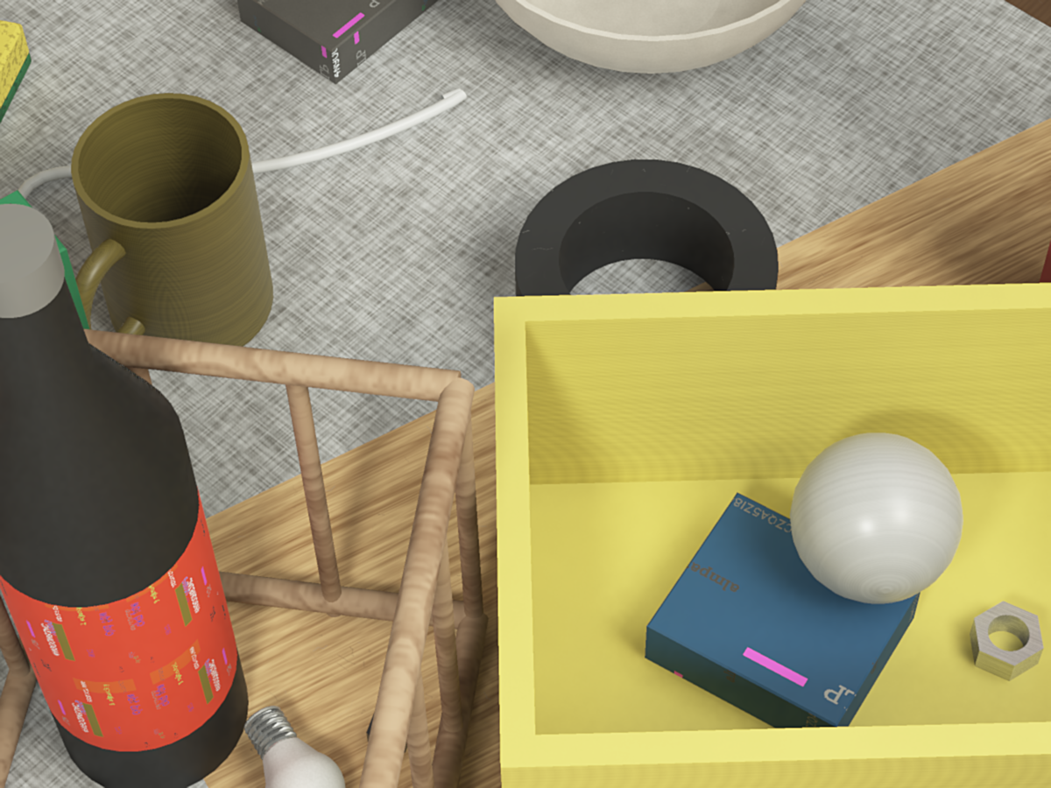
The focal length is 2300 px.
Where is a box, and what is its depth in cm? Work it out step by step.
Location: (772, 627)
Endpoints: (685, 570), (876, 678)
Size in pixels = √((876 − 685)² + (678 − 570)²) = 219 px
Physical size ≈ 8.7 cm
Distance = focal length × physical size / size in pixels = 2300 × 8.7 / 219 = 91.4 cm
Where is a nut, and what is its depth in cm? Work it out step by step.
Location: (1013, 625)
Endpoints: (971, 626), (1040, 655)
Size in pixels = √((1040 − 971)² + (655 − 626)²) = 75 px
Physical size ≈ 2.9 cm
Distance = focal length × physical size / size in pixels = 2300 × 2.9 / 75 = 88.9 cm
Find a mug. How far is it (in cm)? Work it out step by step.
Location: (186, 257)
Endpoints: (85, 224), (260, 217)
Size in pixels = √((260 − 85)² + (224 − 217)²) = 175 px
Physical size ≈ 7.5 cm
Distance = focal length × physical size / size in pixels = 2300 × 7.5 / 175 = 98.6 cm
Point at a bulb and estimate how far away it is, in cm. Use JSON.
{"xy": [289, 754], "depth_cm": 88.5}
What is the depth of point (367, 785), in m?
0.71
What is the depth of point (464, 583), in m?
0.91
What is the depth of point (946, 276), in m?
1.05
